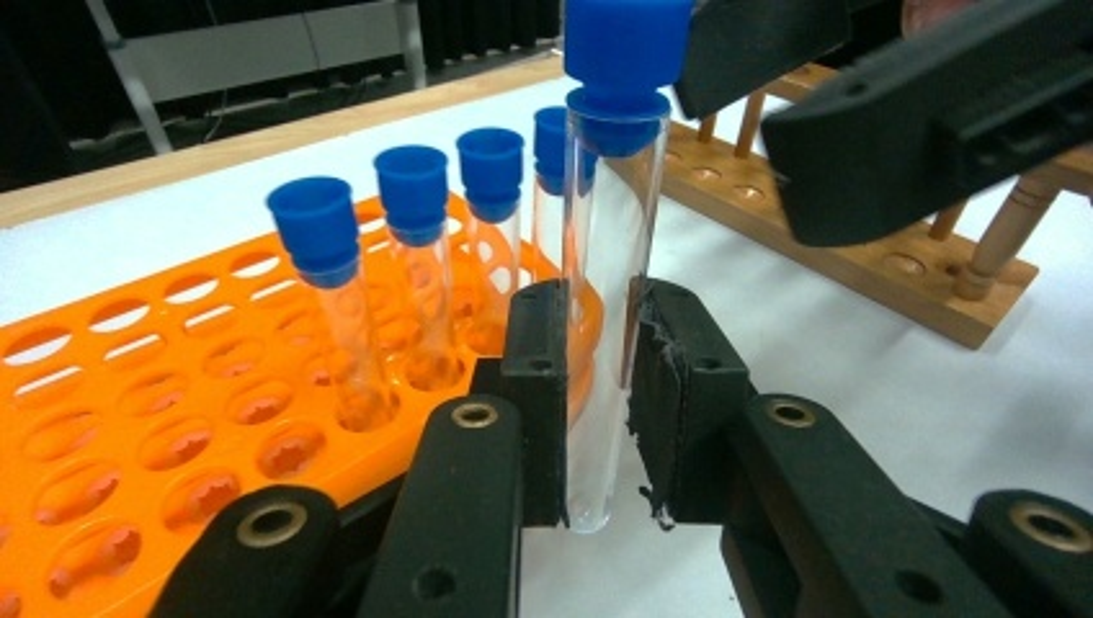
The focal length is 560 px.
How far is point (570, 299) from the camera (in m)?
0.08
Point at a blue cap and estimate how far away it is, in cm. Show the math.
Position in the image: (411, 166)
Opposite edges: (408, 146), (417, 246)
Apparent size = sqrt((417 - 408)**2 + (246 - 146)**2) = 100 px
Physical size ~ 2.3 cm
Depth = focal length * physical size / apparent size = 560 * 2.3 / 100 = 12.9 cm
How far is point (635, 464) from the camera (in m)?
0.20
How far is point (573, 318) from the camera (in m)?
0.08
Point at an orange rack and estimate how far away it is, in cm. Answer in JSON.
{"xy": [168, 395], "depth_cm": 16.2}
